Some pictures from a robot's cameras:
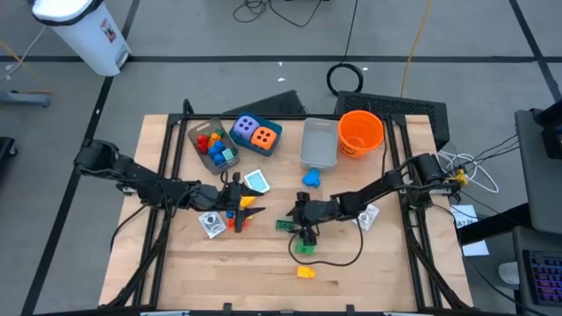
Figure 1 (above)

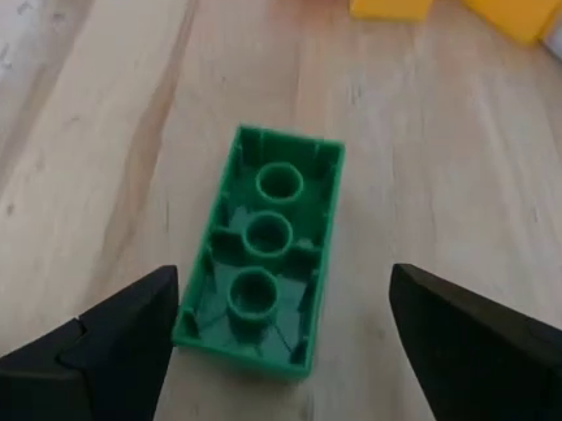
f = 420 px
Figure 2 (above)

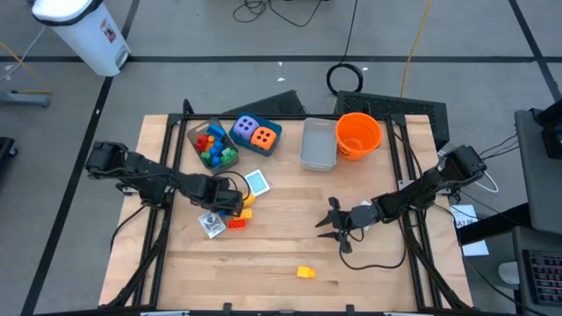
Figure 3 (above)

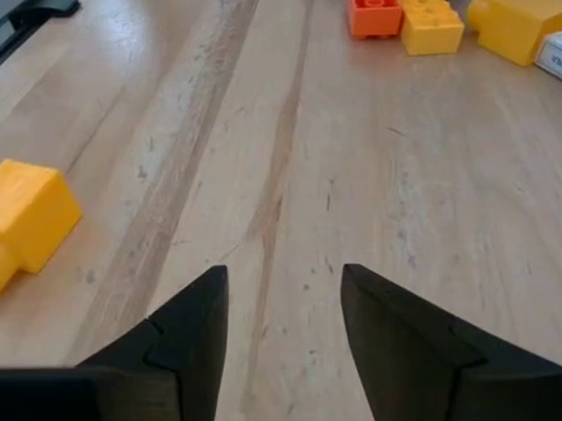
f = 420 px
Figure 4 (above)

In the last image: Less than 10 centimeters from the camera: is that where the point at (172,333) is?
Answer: Yes
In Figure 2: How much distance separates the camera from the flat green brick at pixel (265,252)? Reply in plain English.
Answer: From the look of it, the flat green brick at pixel (265,252) is 11.4 centimeters from the camera.
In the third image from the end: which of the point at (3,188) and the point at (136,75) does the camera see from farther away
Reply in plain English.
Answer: Between the point at (3,188) and the point at (136,75), the more distant from the lens is the point at (136,75).
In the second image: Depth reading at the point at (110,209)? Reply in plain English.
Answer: The z-distance from the camera to the point at (110,209) is 13.1 centimeters.
